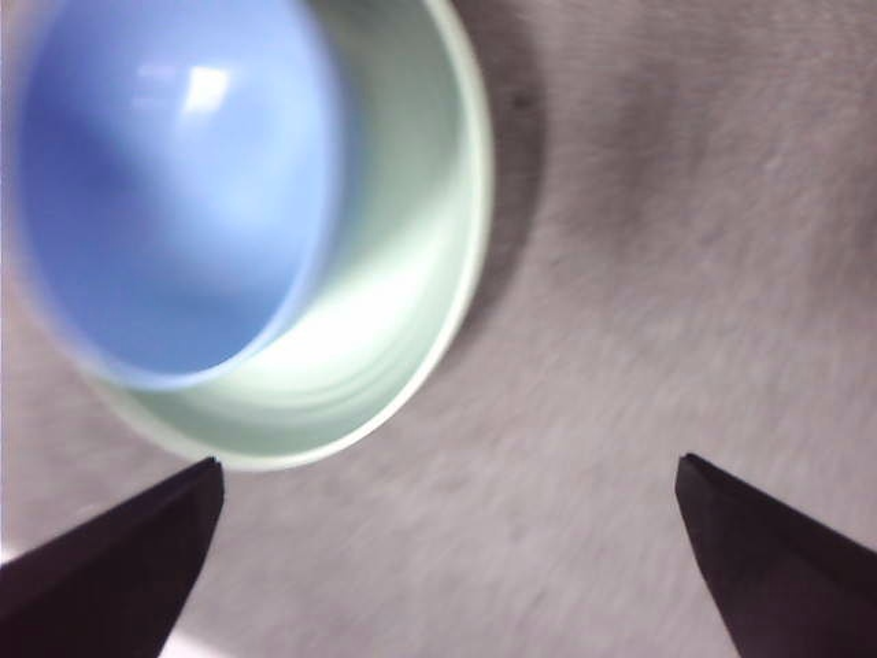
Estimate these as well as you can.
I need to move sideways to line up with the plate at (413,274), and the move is 1.4 cm left.
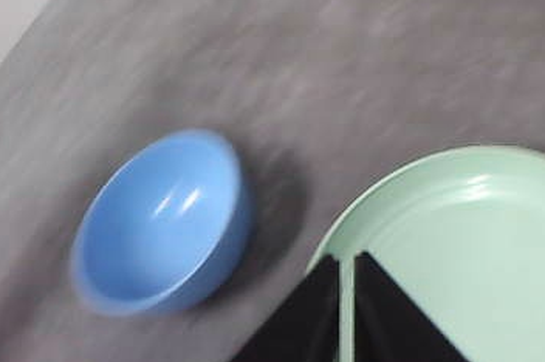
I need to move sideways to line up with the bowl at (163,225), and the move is 13.6 cm left.
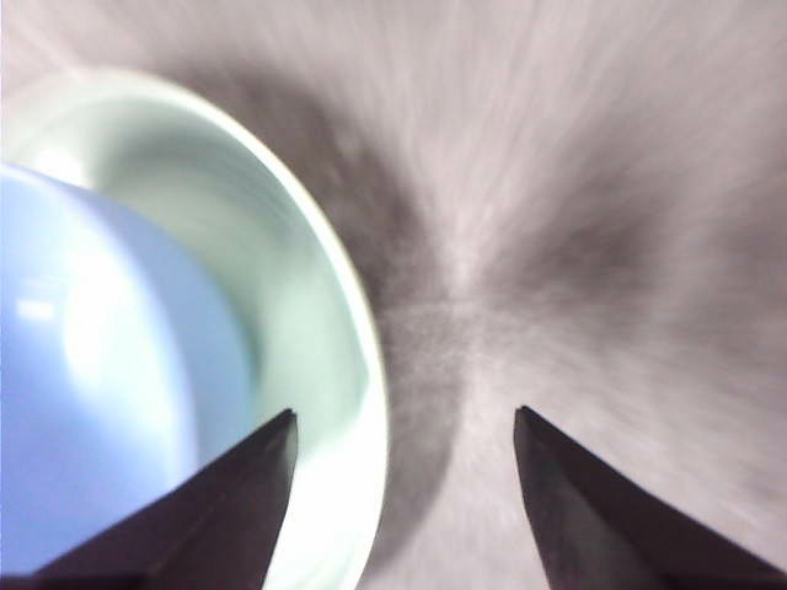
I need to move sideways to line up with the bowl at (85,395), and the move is 10.6 cm left.
